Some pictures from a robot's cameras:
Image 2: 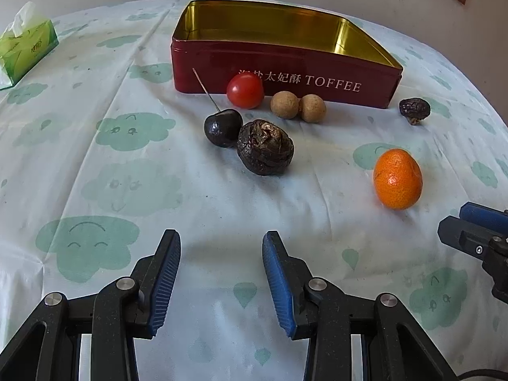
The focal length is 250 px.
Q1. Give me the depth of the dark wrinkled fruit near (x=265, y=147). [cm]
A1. 14.6

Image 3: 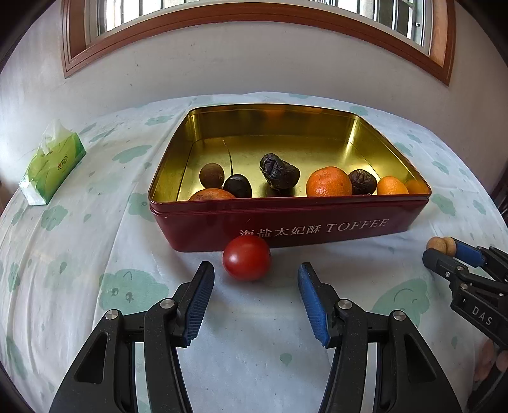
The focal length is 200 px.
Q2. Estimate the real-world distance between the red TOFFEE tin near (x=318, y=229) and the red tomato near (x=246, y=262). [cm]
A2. 5.6

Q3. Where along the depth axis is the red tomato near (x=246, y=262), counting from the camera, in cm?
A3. 11.2

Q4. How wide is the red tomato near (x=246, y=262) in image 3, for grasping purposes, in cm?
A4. 3.0

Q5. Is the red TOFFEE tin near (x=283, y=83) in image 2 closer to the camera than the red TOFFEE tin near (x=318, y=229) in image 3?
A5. no

